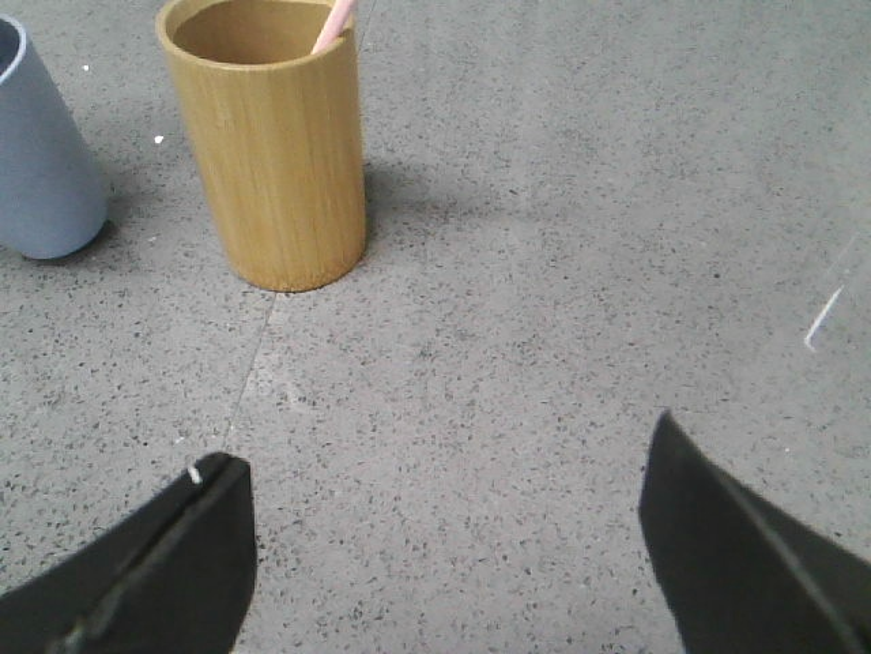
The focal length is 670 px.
### What's the spacing between the jaw tips and the cylinder located at (271, 151)?
Around 21.4 cm

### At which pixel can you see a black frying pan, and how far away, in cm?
Not in the image

